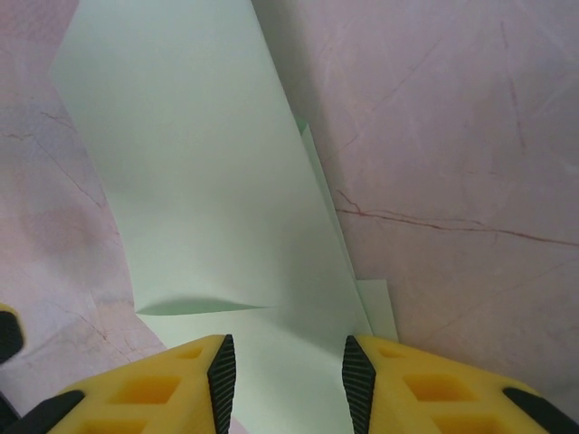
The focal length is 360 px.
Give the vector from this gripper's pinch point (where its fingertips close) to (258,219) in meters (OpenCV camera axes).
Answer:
(-0.009, -0.035, 0.008)

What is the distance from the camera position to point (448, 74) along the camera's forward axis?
2.67 inches

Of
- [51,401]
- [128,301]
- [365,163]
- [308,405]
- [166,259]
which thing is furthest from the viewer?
[128,301]

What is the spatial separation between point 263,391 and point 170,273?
0.172ft

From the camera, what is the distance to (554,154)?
6.2 centimetres

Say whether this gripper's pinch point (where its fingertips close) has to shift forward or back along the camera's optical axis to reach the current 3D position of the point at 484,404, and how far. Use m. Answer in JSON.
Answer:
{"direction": "back", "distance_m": 0.036}

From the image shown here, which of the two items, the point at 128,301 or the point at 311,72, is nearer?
the point at 311,72

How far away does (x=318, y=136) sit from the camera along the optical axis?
0.09 meters

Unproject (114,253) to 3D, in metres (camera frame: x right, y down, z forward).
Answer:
(-0.072, 0.015, 0.150)

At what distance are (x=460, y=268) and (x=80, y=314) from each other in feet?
0.59

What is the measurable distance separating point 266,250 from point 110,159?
7.7 centimetres

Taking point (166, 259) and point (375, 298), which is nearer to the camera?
point (375, 298)

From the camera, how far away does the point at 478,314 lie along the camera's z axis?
0.07m

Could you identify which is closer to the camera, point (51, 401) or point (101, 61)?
point (51, 401)

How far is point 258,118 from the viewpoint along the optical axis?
0.09 metres

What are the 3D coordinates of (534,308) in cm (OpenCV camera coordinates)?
(4.8, 1.8, 6.8)

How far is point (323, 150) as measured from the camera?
8.6 cm

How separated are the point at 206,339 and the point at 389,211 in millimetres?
52

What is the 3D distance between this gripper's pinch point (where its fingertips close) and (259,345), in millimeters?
23

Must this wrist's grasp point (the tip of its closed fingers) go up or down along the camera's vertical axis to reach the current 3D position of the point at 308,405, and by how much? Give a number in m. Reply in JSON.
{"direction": "down", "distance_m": 0.021}

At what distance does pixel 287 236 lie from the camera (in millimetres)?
96

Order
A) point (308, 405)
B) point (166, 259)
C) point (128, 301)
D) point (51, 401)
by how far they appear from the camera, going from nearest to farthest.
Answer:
point (51, 401)
point (308, 405)
point (166, 259)
point (128, 301)

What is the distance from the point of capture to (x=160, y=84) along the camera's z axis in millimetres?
111

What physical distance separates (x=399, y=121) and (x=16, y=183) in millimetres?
205

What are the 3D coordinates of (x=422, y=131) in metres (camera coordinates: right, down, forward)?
(0.028, -0.018, 0.073)

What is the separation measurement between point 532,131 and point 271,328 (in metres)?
0.08

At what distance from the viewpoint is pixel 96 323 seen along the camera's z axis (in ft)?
0.57
